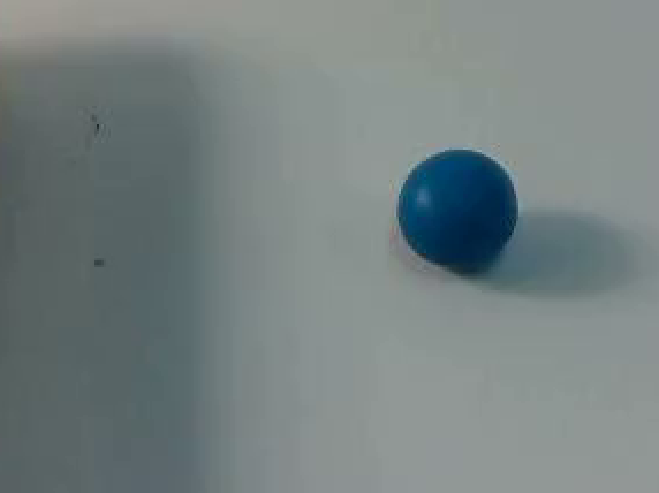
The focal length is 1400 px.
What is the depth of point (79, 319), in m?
0.528
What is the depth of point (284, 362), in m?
0.510
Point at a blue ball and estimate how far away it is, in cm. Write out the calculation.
Location: (457, 199)
Edges: (424, 258), (491, 159)
Size in the image = √((491 - 424)² + (258 - 159)²) = 120 px
Actual size ≈ 4.4 cm
Depth = focal length · actual size / size in the image = 1400 · 4.4 / 120 = 51.3 cm
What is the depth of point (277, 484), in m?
0.475
